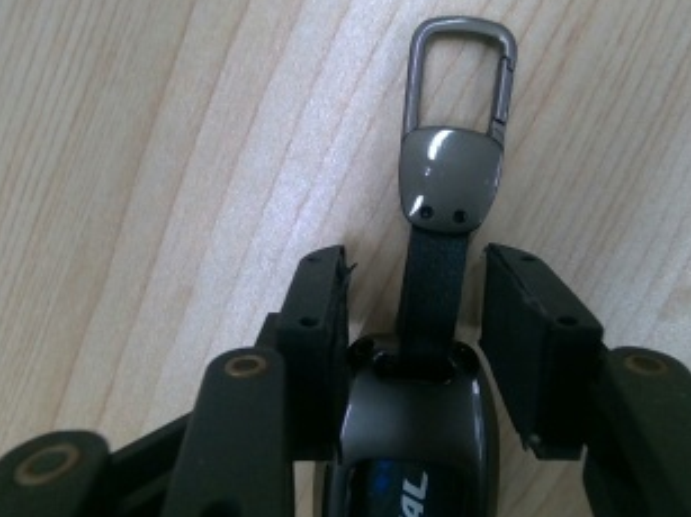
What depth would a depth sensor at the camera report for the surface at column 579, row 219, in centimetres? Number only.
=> 10.5
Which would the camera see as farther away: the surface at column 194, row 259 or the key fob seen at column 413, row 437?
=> surface at column 194, row 259
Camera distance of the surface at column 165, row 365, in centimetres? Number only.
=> 12.6
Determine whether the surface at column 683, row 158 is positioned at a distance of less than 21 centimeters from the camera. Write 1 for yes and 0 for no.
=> 1
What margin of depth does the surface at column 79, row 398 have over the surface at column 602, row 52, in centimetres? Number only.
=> 3.4
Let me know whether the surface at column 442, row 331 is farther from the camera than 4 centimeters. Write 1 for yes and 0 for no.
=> 1
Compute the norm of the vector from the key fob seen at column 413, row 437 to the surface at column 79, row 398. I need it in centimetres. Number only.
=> 9.4
